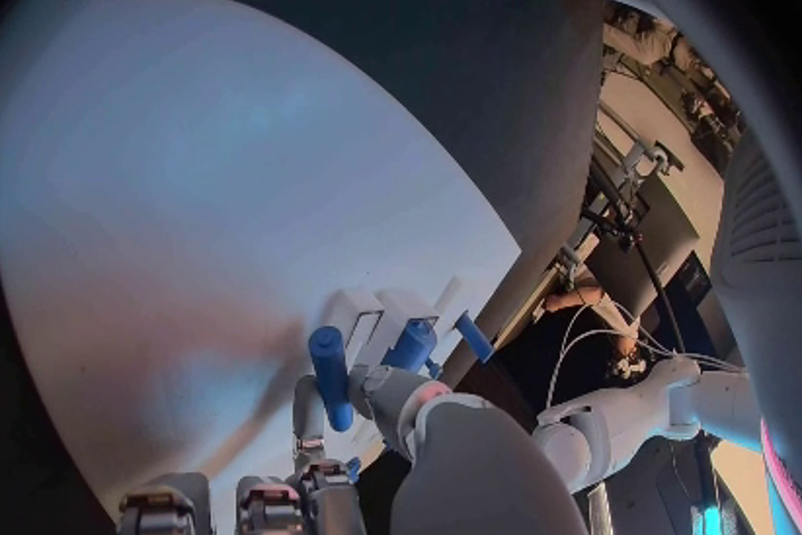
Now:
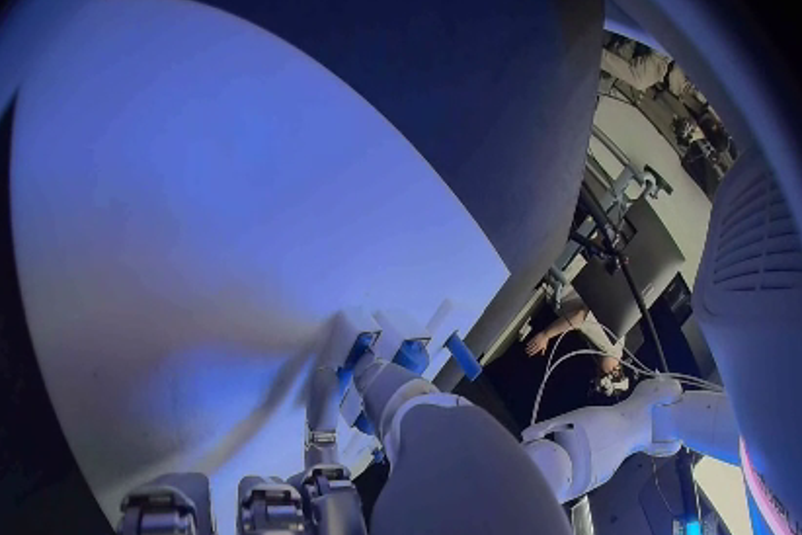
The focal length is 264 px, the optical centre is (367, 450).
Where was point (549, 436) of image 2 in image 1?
[565, 420]
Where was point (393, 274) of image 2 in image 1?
[394, 250]
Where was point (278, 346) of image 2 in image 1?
[273, 330]
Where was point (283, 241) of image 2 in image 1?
[270, 217]
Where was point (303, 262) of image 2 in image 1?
[293, 239]
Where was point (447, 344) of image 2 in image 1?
[458, 325]
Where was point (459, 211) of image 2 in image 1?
[463, 182]
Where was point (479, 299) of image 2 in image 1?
[489, 278]
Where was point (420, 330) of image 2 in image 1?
[427, 310]
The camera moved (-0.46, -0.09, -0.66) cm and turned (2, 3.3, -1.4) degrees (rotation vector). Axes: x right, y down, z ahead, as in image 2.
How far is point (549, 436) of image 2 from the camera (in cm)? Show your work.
Match in image 1: (565, 420)
Lens distortion: too large to triangulate
Estimated depth ~ 34.7 cm
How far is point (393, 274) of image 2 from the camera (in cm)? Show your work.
Match in image 1: (394, 250)
Lens distortion: too large to triangulate
Estimated depth ~ 11.7 cm
